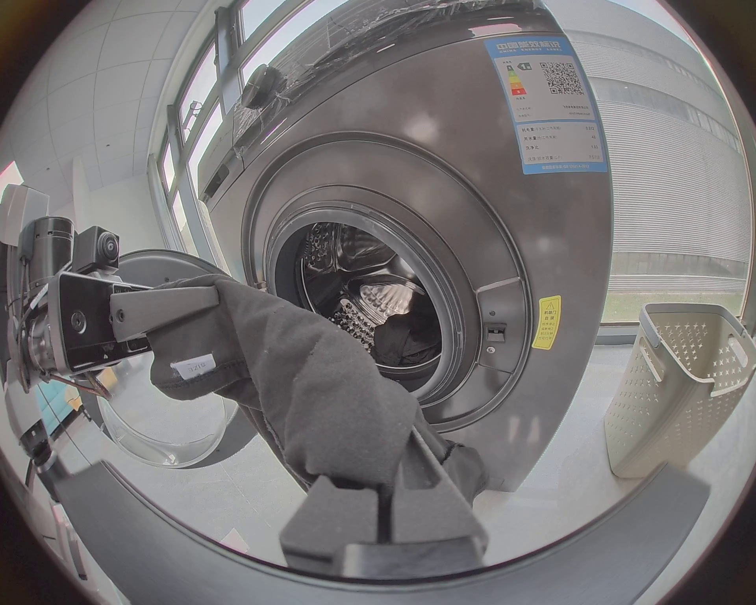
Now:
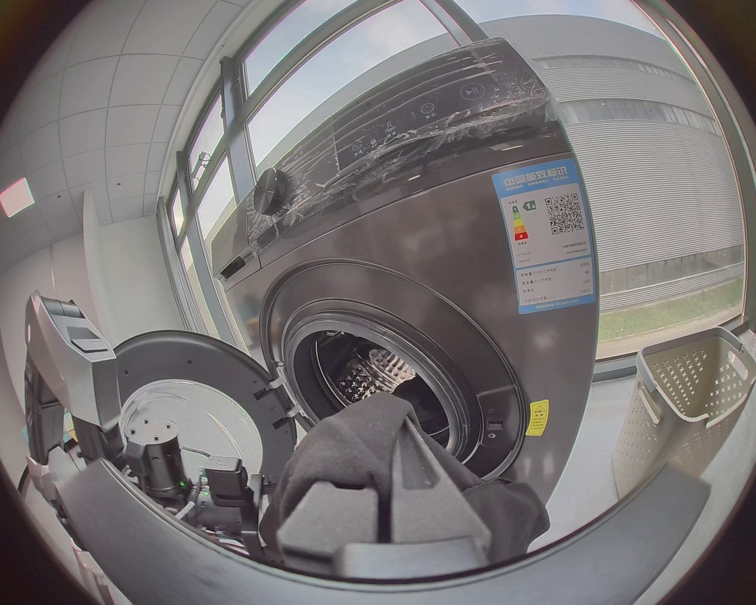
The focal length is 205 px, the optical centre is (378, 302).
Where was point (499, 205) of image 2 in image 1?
[492, 64]
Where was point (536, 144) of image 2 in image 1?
[526, 22]
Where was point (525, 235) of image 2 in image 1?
[522, 91]
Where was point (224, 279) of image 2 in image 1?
[208, 199]
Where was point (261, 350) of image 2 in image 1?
[243, 271]
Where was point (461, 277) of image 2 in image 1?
[456, 134]
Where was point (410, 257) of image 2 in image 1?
[399, 118]
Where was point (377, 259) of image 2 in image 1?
[365, 125]
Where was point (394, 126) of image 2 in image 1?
[387, 8]
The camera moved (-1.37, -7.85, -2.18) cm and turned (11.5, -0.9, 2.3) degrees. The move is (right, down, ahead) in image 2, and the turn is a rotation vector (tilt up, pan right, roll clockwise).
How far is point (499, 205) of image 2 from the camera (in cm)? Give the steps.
In image 1: (492, 64)
Lens distortion: too large to triangulate
Depth by eye ≈ 12.9 cm
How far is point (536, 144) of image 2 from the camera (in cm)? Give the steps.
In image 1: (526, 22)
Lens distortion: too large to triangulate
Depth by eye ≈ 9.9 cm
